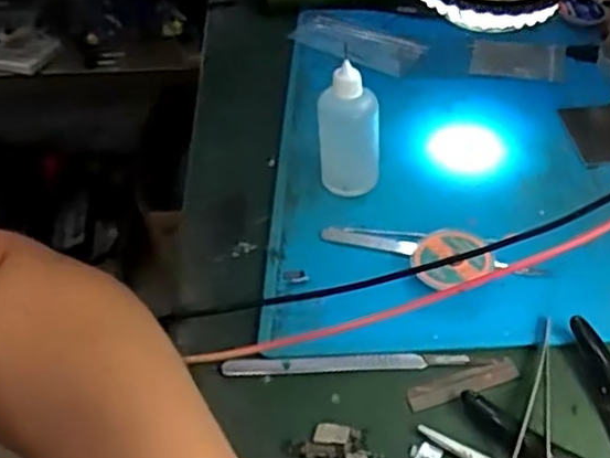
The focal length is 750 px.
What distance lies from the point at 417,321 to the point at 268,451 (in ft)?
0.320

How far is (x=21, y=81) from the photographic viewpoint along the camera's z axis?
104.9 centimetres

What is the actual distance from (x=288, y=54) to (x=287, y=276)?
0.220 metres

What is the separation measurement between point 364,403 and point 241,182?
174 millimetres

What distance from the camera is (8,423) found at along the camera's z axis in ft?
1.101

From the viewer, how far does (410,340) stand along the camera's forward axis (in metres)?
0.384

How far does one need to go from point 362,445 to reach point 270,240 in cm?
14.3

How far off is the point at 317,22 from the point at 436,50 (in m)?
0.102

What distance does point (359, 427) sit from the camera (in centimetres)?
35.4

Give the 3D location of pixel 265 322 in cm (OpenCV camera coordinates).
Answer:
(-1.7, 4.8, 40.5)

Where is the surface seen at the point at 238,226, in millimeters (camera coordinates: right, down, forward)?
(-34, -1, 458)

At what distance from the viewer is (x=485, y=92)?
541 millimetres

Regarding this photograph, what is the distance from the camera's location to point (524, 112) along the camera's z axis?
515mm

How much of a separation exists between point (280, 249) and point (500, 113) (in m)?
0.191

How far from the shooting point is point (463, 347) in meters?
0.380

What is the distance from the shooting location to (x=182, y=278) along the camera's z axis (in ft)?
1.408

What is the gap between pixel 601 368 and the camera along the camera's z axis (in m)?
0.359

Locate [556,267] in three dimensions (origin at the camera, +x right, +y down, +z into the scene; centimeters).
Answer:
(14.1, 2.2, 40.1)
